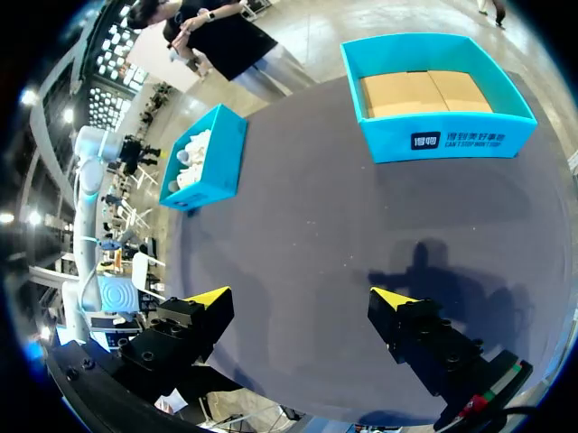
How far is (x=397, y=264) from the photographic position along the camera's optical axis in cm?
31.7

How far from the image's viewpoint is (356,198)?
1.248 feet

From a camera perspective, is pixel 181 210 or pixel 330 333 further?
pixel 181 210

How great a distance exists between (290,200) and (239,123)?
0.377 m

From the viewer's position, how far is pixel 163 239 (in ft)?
8.600

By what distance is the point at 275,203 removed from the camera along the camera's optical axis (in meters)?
0.482

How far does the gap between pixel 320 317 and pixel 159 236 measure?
11.609 feet

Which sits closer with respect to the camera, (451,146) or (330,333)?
(451,146)

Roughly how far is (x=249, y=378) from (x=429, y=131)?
762 millimetres

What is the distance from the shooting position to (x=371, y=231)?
1.160ft

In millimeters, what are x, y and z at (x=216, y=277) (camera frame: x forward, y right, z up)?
(555, -277, -180)

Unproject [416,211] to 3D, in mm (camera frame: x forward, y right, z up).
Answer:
(314, 219, 20)

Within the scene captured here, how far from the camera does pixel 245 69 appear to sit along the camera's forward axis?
70.7 centimetres

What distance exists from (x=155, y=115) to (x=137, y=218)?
17.966ft

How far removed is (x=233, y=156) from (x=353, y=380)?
2.299ft

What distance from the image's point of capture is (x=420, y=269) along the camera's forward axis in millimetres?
293

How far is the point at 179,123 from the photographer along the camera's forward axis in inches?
136.20

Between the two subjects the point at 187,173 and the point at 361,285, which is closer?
the point at 361,285

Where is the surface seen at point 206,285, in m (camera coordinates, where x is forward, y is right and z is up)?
(0.578, -0.332, -0.222)

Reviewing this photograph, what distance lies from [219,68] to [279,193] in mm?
826

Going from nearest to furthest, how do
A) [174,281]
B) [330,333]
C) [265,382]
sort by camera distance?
[330,333] → [265,382] → [174,281]

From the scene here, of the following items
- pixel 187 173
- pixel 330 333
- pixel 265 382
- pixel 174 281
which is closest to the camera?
pixel 330 333

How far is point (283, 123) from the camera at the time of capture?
529mm
